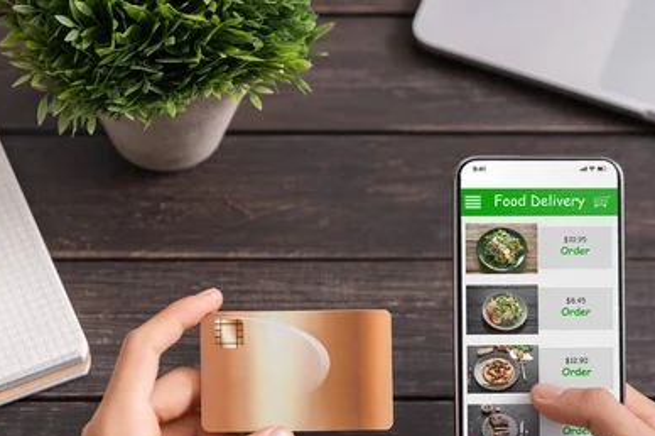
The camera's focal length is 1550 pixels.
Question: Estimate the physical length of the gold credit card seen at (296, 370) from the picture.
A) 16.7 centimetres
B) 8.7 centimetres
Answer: B)

